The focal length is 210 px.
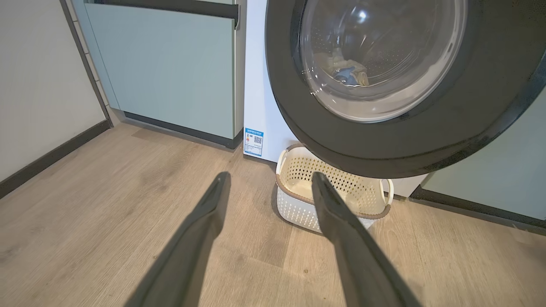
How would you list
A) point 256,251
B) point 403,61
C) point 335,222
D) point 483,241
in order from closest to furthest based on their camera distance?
point 335,222
point 403,61
point 256,251
point 483,241

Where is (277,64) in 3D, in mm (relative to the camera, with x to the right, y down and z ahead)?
(13, -214, 525)

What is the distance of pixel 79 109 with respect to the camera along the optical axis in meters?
0.788

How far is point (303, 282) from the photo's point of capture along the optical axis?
1.636 ft

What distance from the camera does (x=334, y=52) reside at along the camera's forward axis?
0.513m

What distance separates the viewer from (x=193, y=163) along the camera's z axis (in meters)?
0.801

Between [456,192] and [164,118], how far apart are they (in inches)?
41.28

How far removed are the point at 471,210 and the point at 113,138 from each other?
140.0 cm

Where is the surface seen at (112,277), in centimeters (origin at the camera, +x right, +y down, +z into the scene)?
(-37.9, 30.4, 48.2)

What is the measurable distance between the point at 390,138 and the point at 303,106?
0.731 feet

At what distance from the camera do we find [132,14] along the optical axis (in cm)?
58.7

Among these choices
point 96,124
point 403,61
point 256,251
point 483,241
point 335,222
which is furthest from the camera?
point 96,124

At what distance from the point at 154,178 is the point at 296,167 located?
49.7 centimetres

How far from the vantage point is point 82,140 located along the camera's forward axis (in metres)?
0.838

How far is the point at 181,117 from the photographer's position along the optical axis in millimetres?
786

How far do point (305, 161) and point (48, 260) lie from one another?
74.8cm

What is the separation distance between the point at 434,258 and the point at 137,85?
3.625 feet

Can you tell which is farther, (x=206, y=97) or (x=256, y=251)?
(x=206, y=97)

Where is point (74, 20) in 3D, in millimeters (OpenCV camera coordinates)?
(-648, -426, 649)

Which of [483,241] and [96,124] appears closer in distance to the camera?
[483,241]

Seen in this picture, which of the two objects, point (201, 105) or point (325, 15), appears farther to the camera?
point (201, 105)

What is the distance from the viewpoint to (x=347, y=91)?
19.15 inches

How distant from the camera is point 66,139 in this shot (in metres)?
0.784
